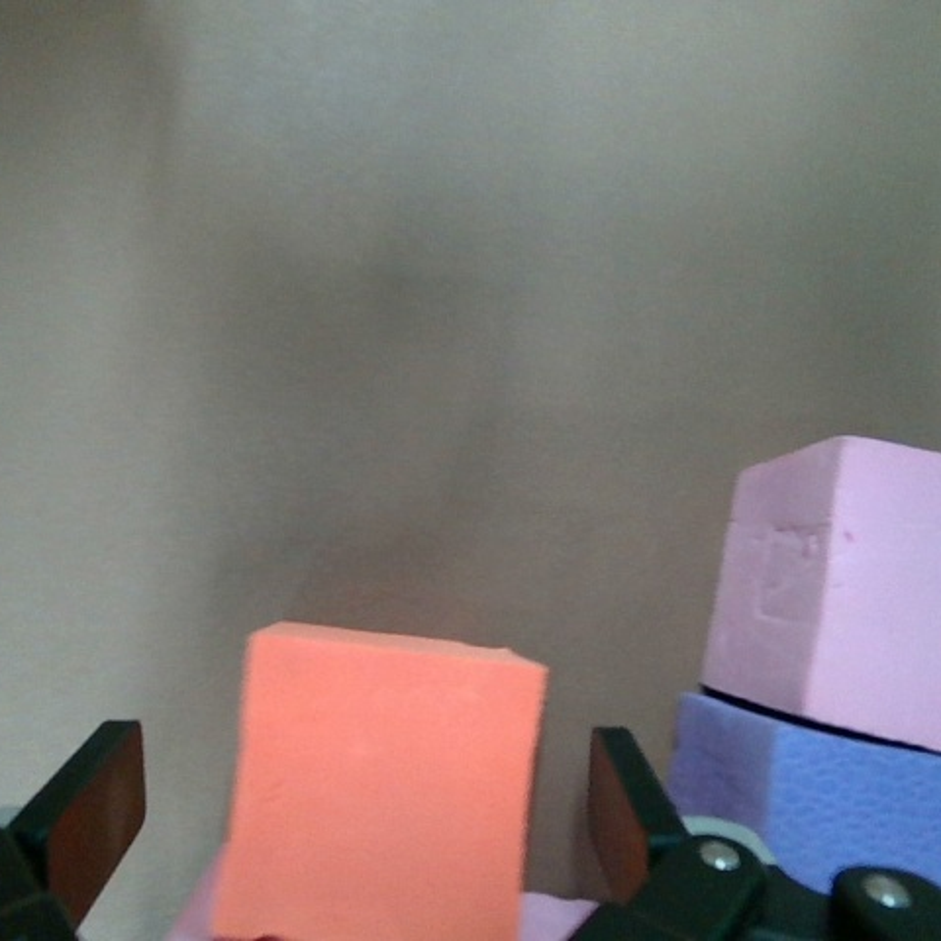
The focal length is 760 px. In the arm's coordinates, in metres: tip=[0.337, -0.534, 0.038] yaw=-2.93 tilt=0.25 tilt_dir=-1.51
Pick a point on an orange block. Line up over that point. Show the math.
Orange block: at (385, 743)
Going straight down, the gripper lands at: (368, 766)
Offset right in the picture ≈ 0.004 m
Offset up in the picture ≈ 0.009 m
Picture right, in the arm's axes = (cos(yaw), sin(yaw)) = (cos(-2.93), sin(-2.93)) = (-0.978, -0.210)
Picture up, in the arm's axes = (-sin(yaw), cos(yaw)) = (0.210, -0.978)
Move = offset right · picture right + offset up · picture up = 0.004 · (-0.978, -0.210) + 0.009 · (0.210, -0.978) = (-0.002, -0.010) m
Target = tip + move = (0.337, -0.534) + (-0.002, -0.010) = (0.335, -0.544) m
Length of the move = √((-0.002)² + (-0.010)²) = 0.010 m
Already lined up (within 0.02 m)? 0.010 < 0.02, so yes
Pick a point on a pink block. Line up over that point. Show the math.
Pink block: at (877, 598)
Going straight down, the gripper lands at: (368, 766)
Offset right in the picture ≈ 0.111 m
Offset up in the picture ≈ 0.034 m
Picture right, in the arm's axes = (cos(yaw), sin(yaw)) = (cos(-2.93), sin(-2.93)) = (-0.978, -0.210)
Picture up, in the arm's axes = (-sin(yaw), cos(yaw)) = (0.210, -0.978)
Move = offset right · picture right + offset up · picture up = 0.111 · (-0.978, -0.210) + 0.034 · (0.210, -0.978) = (-0.101, -0.057) m
Target = tip + move = (0.337, -0.534) + (-0.101, -0.057) = (0.236, -0.591) m
Length of the move = √((-0.101)² + (-0.057)²) = 0.116 m
Already lined up (within 0.02 m)? 0.116 ≥ 0.02, so no
